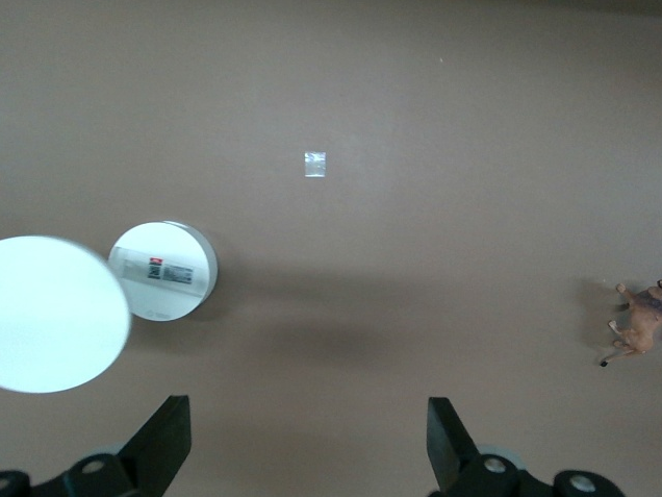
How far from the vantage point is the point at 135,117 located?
484 millimetres

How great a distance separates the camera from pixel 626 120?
0.495 m

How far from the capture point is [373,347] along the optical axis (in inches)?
20.65

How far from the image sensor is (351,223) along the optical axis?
50.5cm

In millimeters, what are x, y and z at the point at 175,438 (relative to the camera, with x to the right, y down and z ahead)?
(-53, 64, 136)

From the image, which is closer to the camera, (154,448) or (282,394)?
(154,448)

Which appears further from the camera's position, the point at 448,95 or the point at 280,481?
the point at 280,481

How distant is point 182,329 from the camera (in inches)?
20.32

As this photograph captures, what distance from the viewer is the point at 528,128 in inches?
19.47

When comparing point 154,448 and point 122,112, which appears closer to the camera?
point 154,448

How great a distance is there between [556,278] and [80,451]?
669mm

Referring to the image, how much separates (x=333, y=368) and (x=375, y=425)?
3.92 inches

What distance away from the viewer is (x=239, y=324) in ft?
1.697

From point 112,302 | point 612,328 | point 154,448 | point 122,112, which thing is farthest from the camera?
point 612,328

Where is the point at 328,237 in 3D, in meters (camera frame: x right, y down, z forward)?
(-0.003, -0.014, 0.506)

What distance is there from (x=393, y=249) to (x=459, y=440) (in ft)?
1.311

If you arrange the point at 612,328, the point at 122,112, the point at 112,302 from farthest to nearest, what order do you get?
the point at 612,328 > the point at 122,112 > the point at 112,302

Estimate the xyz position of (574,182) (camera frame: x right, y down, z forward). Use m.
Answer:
(0.307, -0.083, 0.504)

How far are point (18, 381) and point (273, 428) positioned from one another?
0.320 metres

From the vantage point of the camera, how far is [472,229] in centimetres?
50.9

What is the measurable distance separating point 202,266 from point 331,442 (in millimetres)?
292

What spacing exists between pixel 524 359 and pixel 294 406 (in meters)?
0.313

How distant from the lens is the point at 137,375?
522mm
